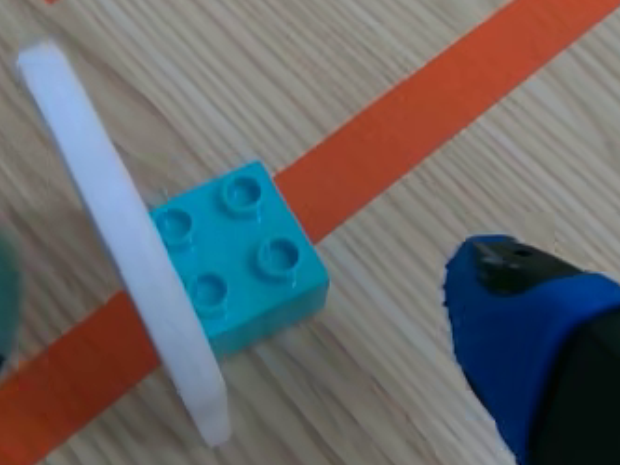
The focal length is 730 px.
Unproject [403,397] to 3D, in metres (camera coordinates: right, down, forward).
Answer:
(0.020, 0.036, 0.160)

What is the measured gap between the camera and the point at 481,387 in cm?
11.2

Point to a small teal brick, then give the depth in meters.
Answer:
(244, 259), 0.148 meters

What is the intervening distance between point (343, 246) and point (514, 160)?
1.91 inches

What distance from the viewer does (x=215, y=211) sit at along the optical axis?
152 millimetres

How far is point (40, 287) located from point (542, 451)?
119 millimetres

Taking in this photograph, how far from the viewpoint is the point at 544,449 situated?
0.101 m

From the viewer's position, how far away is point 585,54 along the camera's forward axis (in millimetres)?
193

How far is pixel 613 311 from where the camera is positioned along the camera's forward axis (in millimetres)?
93

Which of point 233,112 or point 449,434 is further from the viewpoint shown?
point 233,112

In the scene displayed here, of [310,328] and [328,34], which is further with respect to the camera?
[328,34]

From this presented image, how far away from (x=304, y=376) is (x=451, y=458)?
3.6 cm

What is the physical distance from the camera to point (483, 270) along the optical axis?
0.109 metres

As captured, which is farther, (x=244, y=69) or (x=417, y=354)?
(x=244, y=69)

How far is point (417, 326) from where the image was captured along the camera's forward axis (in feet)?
0.545

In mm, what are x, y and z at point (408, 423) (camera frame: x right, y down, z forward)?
(21, 41, 158)

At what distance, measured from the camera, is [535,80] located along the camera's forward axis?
19.0cm

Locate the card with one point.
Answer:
(123, 244)
